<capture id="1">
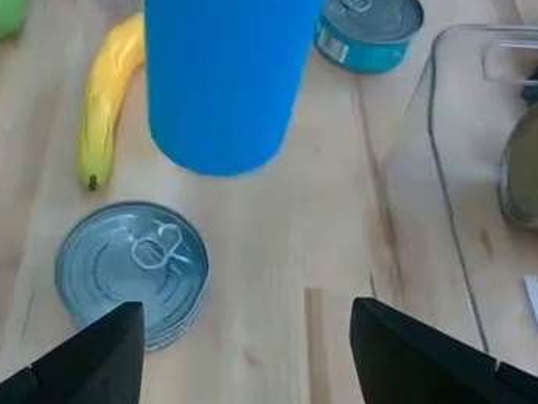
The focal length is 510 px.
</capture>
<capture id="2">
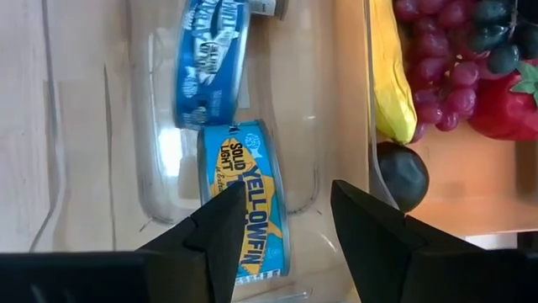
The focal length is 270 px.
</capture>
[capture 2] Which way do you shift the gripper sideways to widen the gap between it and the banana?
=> Left.
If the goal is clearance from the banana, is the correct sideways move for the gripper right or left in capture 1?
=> Right.
